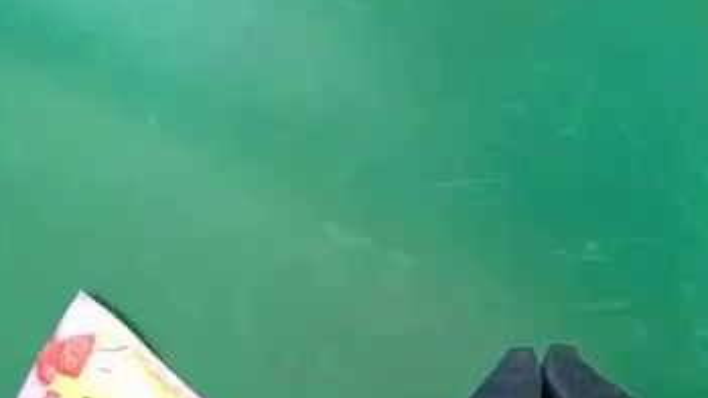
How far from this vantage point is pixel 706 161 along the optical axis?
0.189m

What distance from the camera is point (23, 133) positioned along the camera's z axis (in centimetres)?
30.5

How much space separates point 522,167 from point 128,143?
15.7cm

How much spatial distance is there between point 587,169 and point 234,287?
0.421 feet

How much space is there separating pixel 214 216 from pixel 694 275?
168 millimetres

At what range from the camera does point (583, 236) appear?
198 millimetres

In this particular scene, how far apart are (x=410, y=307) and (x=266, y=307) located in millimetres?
52

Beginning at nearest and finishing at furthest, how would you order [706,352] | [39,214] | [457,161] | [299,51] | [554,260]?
[706,352] → [554,260] → [457,161] → [299,51] → [39,214]

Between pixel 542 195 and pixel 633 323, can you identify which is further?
pixel 542 195

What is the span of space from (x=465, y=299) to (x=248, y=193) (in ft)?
0.300

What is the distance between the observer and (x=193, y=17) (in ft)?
0.945

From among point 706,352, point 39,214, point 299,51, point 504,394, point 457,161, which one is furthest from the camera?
point 39,214

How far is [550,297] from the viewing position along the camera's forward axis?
0.196 meters

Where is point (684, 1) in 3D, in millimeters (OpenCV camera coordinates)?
(109, -66, 208)

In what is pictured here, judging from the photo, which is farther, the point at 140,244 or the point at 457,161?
the point at 140,244

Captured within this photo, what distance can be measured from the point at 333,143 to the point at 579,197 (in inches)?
3.55

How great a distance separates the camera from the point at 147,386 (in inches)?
9.22

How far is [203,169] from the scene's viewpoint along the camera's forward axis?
26.3cm

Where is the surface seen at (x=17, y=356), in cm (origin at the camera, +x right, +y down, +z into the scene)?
(-12.5, 6.0, 27.1)

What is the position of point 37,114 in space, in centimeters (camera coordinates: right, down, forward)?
(-12.8, -3.3, 30.5)

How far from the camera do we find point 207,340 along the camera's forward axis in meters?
0.240

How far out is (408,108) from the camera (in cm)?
23.6
